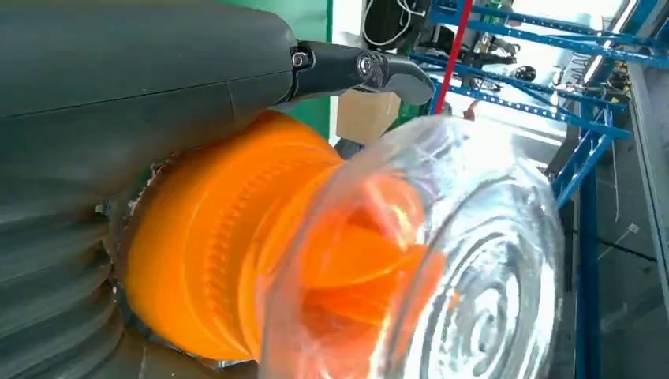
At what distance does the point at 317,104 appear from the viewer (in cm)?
86.0

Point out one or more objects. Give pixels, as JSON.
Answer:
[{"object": "bottle", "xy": [229, 260]}]

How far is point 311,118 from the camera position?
83.5 cm
